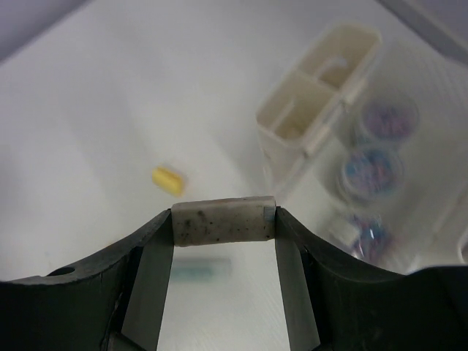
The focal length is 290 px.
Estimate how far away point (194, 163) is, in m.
0.376
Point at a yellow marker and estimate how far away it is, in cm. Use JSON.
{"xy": [170, 180], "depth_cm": 35.7}
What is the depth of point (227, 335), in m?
0.318
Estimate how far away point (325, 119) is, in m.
0.224
